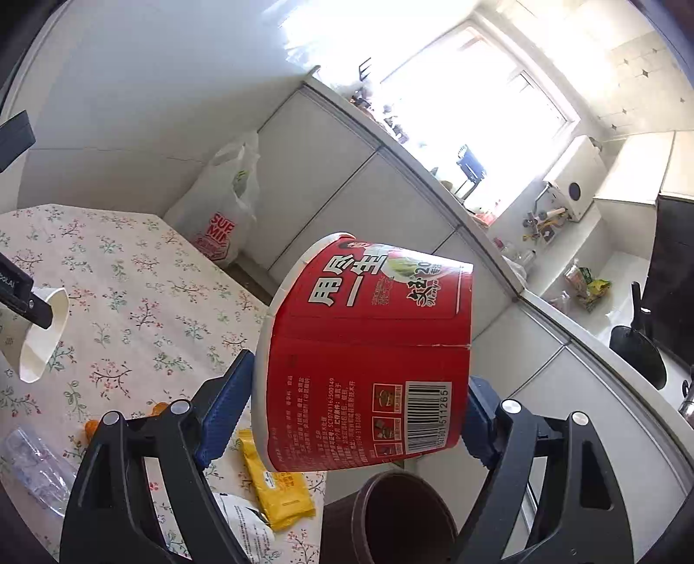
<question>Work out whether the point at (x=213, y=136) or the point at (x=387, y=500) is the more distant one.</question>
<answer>the point at (x=213, y=136)</answer>
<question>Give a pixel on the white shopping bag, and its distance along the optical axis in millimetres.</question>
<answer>(x=221, y=213), 764 mm</answer>
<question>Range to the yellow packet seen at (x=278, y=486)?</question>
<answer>roughly 237 mm</answer>
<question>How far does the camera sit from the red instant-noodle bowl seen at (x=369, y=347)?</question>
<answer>roughly 87 mm</answer>
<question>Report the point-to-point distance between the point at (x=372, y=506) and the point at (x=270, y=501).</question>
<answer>roughly 307 mm</answer>
